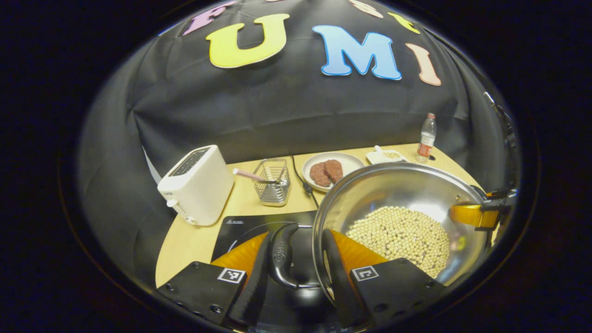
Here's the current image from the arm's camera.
The distance between the lens and the spot at (274, 194) is 40.3 centimeters.
Between the spot at (360, 106) and the spot at (280, 200), the object deeper in the scene is the spot at (360, 106).
The spot at (188, 151) has a depth from the camera of 57.1 centimeters.
From where the picture was taken, the spot at (401, 112) is about 50.2 centimeters away.
The spot at (227, 223) lies at roughly 31.8 centimeters from the camera.
Relative to the camera, the spot at (318, 84) sits at a depth of 46.8 centimeters.
From the spot at (280, 200) to the spot at (360, 106) it is 50.8 centimeters.
The straight-line distance between the spot at (274, 194) and the spot at (401, 112) is 66.3 centimeters.
